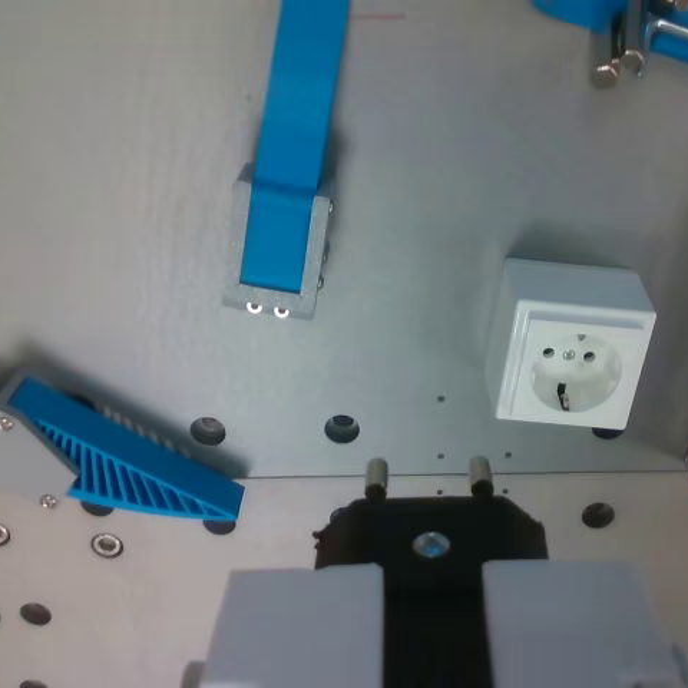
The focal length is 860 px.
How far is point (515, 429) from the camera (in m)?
0.457
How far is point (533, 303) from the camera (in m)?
0.371
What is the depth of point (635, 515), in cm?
48.9
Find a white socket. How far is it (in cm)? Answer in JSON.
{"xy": [572, 326], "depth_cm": 37.0}
